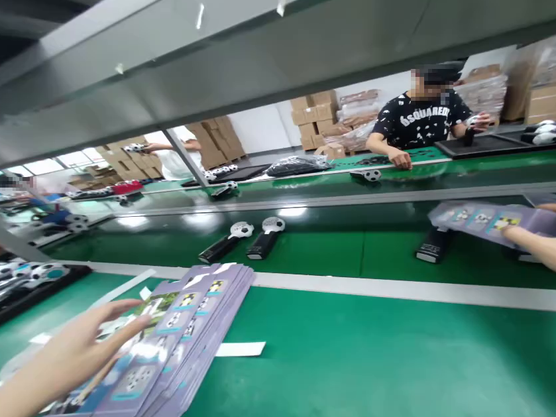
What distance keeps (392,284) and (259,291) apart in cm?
24.3

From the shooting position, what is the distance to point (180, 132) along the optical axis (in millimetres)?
1849

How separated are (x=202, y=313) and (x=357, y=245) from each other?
337 millimetres

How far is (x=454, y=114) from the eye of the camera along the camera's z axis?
1041 millimetres

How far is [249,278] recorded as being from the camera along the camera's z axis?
1.405 ft

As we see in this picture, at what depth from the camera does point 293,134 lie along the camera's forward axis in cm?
604.6

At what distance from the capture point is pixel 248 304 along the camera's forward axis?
38.4 centimetres

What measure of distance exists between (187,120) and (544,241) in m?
1.458

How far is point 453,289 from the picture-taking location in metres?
0.257

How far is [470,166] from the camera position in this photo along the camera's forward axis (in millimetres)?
971

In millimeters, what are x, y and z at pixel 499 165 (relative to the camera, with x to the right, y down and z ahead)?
(1083, -285, 837)

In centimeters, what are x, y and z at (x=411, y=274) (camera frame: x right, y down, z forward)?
(24.5, 16.1, 33.8)

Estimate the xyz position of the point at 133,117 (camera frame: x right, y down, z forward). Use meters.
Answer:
(-0.826, -0.703, 1.400)

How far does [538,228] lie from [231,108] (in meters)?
1.299

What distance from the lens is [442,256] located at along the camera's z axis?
341 mm

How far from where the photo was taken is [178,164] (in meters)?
2.012

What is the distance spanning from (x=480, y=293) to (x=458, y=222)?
5.46 inches
